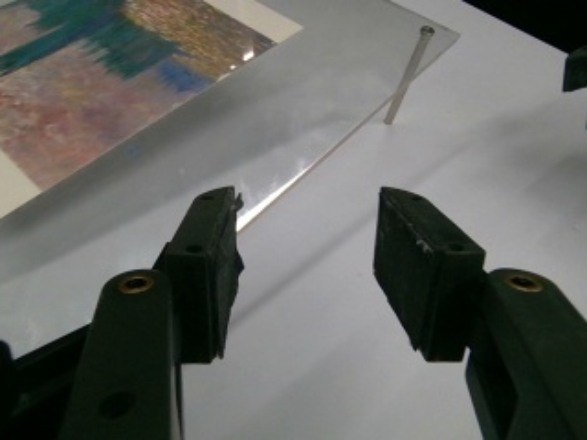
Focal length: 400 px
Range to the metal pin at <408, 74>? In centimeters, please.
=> About 21.0 centimeters.
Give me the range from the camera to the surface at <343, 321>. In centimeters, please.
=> About 17.1 centimeters.
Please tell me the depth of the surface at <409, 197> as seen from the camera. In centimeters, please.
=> About 10.1 centimeters.
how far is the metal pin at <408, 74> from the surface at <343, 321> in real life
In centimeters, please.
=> About 13.2 centimeters.
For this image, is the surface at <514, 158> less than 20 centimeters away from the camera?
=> Nope.
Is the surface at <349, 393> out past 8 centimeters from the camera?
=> Yep.
